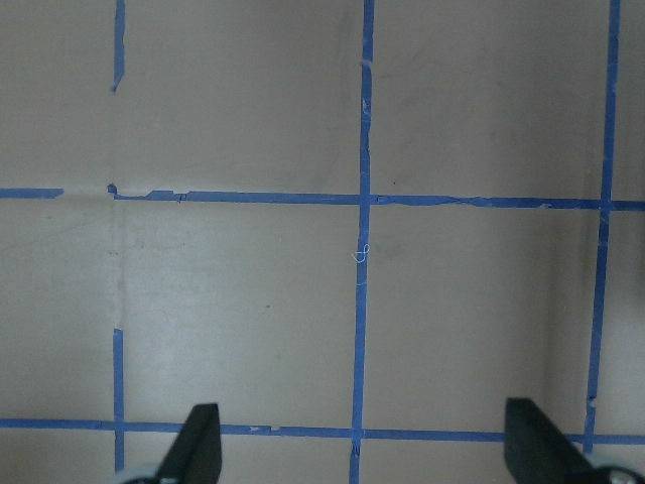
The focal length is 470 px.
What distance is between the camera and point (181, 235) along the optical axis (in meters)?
0.472

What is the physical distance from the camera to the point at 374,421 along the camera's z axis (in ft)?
1.583

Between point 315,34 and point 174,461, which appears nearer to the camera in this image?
point 174,461

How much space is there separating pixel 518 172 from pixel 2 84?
0.521 meters

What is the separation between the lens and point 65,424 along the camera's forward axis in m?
0.487

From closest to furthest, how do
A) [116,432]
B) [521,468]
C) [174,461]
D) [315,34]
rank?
1. [174,461]
2. [521,468]
3. [315,34]
4. [116,432]

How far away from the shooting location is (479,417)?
481 mm

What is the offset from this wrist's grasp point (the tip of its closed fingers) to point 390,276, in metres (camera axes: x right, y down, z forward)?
(0.055, -0.023, 0.312)

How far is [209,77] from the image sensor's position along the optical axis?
18.16 inches

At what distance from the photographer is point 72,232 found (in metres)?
0.473

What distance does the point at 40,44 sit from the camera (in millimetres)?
461

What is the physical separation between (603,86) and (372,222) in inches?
10.30

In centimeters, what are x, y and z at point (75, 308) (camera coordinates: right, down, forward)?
(-25.5, 6.7, 47.9)

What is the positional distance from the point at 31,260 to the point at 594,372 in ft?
1.917

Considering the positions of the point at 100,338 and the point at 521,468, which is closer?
the point at 521,468

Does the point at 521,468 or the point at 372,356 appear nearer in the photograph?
the point at 521,468

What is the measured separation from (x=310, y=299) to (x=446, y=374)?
15.8 cm

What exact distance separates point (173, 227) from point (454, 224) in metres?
0.281

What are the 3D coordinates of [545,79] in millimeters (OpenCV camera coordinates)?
(216, -159, 457)

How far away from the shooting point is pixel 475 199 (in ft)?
1.530

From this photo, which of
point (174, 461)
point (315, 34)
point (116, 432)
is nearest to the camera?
point (174, 461)

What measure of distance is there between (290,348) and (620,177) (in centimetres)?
37.0

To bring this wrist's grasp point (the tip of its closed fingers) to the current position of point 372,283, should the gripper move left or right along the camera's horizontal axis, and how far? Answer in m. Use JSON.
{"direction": "right", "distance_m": 0.037}

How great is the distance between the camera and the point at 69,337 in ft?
1.577

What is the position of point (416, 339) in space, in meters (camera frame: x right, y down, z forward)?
(0.094, 0.099, 0.476)

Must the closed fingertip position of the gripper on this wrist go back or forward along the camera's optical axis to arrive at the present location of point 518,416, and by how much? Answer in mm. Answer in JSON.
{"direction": "back", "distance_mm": 25}

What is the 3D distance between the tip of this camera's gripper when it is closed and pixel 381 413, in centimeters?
34.6
